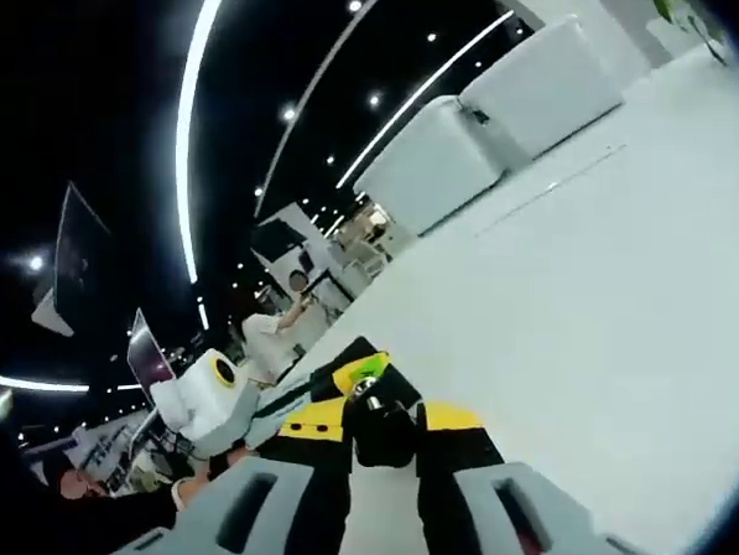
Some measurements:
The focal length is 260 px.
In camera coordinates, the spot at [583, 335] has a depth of 9.8 cm.
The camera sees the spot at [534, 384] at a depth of 10.4 cm.
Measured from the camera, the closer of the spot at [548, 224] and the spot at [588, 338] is the spot at [588, 338].
